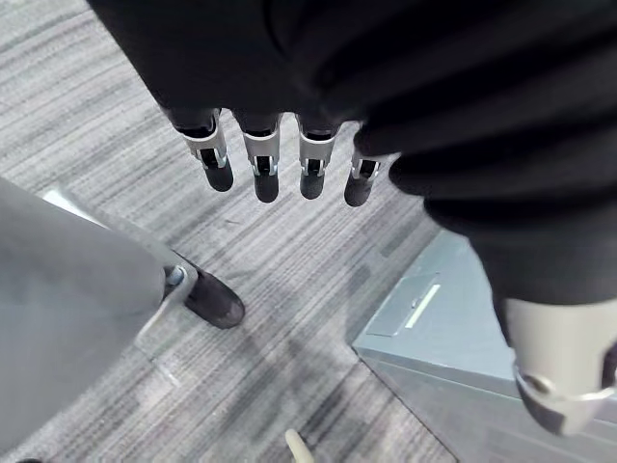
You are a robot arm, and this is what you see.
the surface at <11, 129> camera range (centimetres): 50
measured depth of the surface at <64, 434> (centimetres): 42
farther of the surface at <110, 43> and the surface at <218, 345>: surface at <110, 43>
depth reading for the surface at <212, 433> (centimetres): 47
